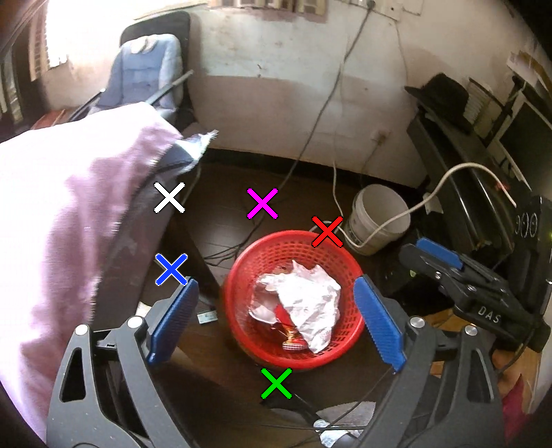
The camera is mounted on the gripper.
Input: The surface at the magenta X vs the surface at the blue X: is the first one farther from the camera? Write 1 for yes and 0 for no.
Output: 1
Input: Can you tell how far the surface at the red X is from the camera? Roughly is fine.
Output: roughly 1027 mm
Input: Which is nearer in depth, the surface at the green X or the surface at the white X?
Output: the surface at the white X
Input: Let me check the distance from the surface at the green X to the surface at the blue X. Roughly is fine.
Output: roughly 637 mm
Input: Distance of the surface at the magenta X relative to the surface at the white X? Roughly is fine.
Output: roughly 854 mm
